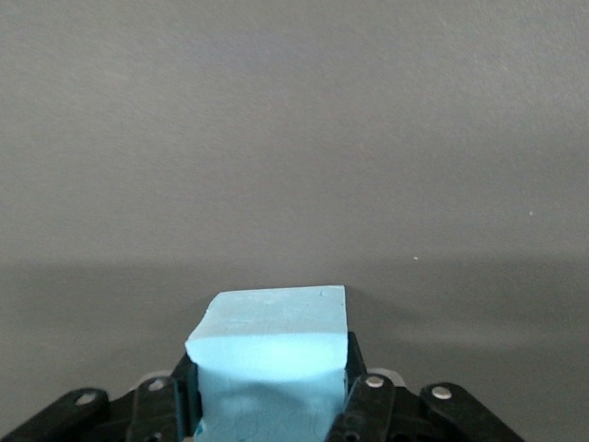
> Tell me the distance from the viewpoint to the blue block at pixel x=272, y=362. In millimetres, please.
About 132 millimetres.
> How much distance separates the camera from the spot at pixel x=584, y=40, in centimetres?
About 15.9 centimetres.
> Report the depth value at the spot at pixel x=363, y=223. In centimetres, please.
About 17.8 centimetres.
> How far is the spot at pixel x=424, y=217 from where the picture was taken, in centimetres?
About 17.5 centimetres.
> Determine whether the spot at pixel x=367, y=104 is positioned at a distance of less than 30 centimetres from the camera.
Yep.
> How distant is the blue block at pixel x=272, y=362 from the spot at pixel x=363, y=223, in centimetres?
About 7.9 centimetres.
